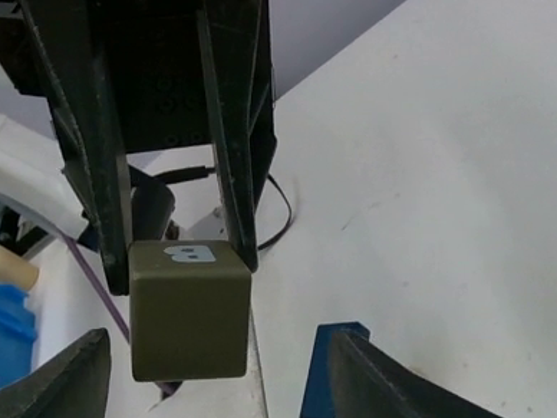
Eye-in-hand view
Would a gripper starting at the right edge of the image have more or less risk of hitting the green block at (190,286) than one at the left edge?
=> Less
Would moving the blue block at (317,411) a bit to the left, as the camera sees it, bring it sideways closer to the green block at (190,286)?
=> Yes
